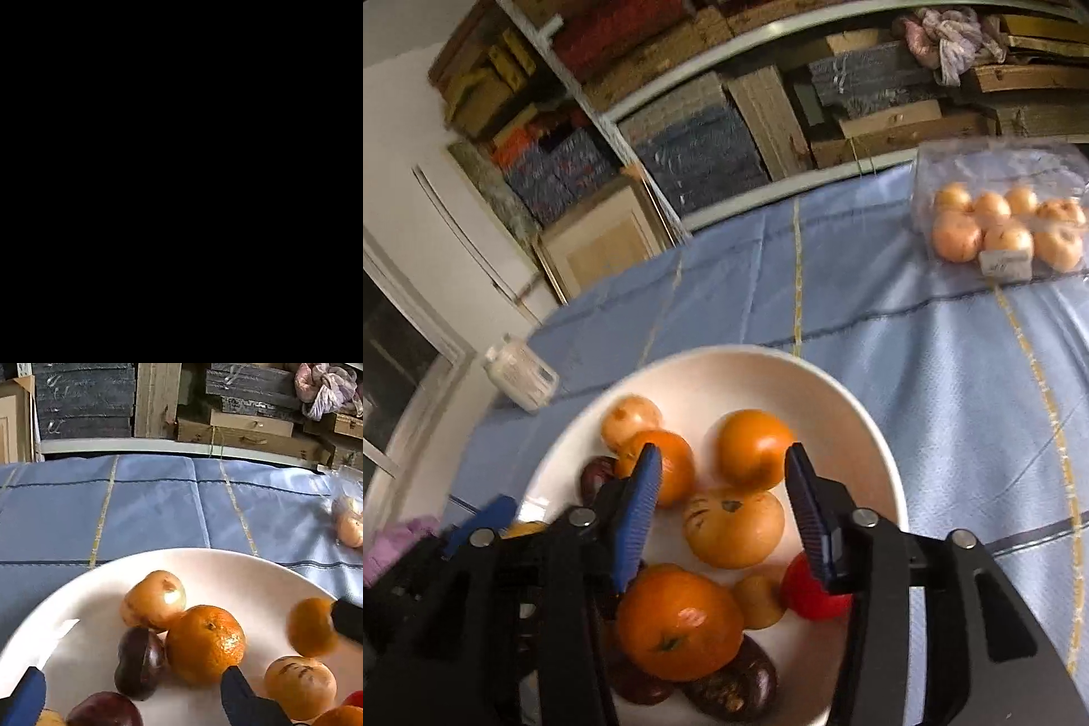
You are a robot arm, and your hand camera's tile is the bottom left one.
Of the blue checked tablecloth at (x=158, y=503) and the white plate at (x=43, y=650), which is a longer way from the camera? Looks like the blue checked tablecloth.
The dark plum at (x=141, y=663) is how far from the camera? Roughly 14.5 cm.
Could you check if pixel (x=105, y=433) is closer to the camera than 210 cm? Yes
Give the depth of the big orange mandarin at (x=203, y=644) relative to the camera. About 15.6 cm.
